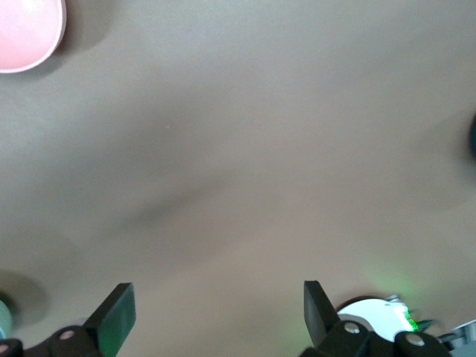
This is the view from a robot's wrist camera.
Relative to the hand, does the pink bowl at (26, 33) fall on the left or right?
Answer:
Left for the pink bowl at (26, 33).
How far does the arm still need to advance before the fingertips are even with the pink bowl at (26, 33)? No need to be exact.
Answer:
6 inches forward.
